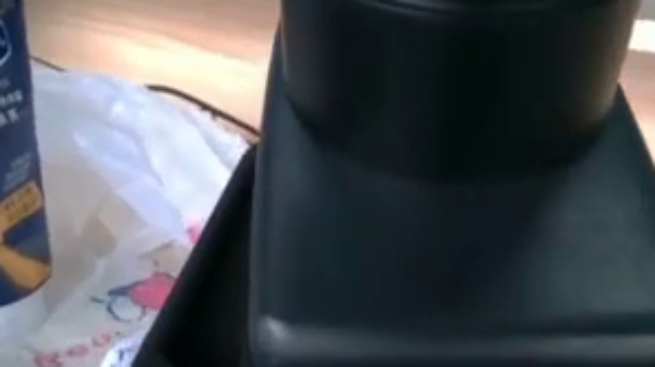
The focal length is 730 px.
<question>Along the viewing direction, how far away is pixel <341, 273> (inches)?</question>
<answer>About 2.5 inches.</answer>
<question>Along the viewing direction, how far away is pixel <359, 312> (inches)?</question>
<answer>About 2.4 inches.</answer>
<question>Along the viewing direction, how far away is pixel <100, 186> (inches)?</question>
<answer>About 18.2 inches.</answer>
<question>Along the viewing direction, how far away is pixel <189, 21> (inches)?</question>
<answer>About 27.7 inches.</answer>
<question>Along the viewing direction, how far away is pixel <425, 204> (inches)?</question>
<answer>About 2.7 inches.</answer>
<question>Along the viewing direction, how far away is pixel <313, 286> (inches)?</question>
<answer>About 2.5 inches.</answer>
